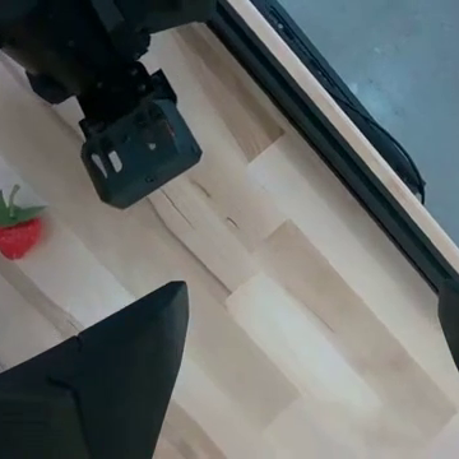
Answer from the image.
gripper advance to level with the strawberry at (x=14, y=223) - 0.167 metres
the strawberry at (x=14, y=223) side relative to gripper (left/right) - left
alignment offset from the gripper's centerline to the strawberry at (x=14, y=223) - left 0.195 metres, down 0.039 metres
